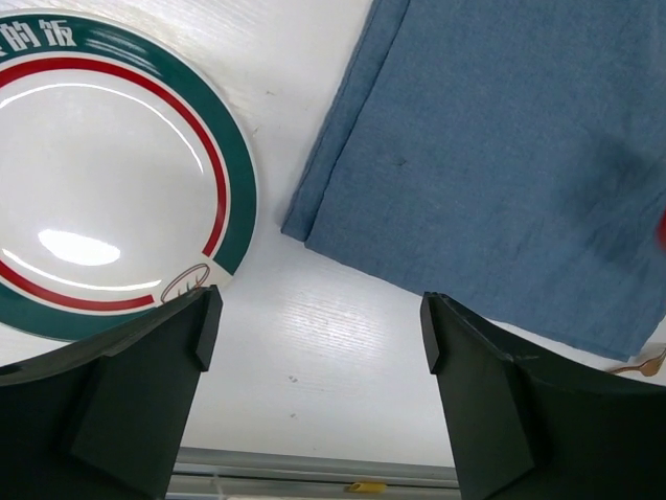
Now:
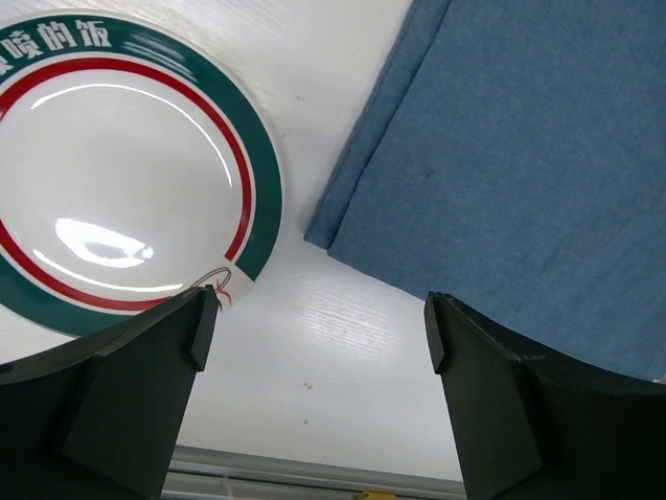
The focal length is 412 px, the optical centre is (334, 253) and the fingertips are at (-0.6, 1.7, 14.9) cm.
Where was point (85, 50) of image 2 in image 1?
[50, 50]
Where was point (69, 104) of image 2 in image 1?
[36, 104]
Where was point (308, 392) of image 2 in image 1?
[294, 385]
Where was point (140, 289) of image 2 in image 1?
[117, 288]
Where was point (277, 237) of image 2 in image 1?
[254, 231]
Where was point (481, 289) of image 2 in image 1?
[458, 275]
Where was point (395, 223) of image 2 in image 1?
[370, 213]
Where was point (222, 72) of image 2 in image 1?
[190, 68]
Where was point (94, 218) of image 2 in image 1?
[68, 219]
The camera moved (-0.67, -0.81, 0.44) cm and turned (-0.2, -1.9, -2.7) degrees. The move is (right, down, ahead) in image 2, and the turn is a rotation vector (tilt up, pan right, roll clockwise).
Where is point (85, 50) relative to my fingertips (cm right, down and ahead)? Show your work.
Match in image 1: (50, 50)
Lens distortion: small, but the point shifts too little to triangulate reliably
Depth ≈ 22.0 cm
Right of the camera ≈ -13.5 cm
Down from the camera ≈ -11.0 cm
From the fingertips = (right, down, depth) - fingertips = (-13.5, -11.0, 22.0) - (-0.6, 1.7, 14.9) = (-12.9, -12.7, 7.1) cm
Between the fingers? no
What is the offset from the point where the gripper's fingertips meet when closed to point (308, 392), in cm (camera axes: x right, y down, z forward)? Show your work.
Match in image 1: (294, 385)
Lens distortion: small, but the point shifts too little to triangulate reliably
Depth ≈ 36.2 cm
Right of the camera = (x - centre x) * depth / focal length = (308 - 334) * 36.2 / 412 = -2.3 cm
Down from the camera = (y - centre y) * depth / focal length = (392 - 253) * 36.2 / 412 = 12.2 cm
From the fingertips = (right, down, depth) - fingertips = (-2.3, 12.2, 36.2) - (-0.6, 1.7, 14.9) = (-1.7, 10.5, 21.3) cm
Between the fingers? no
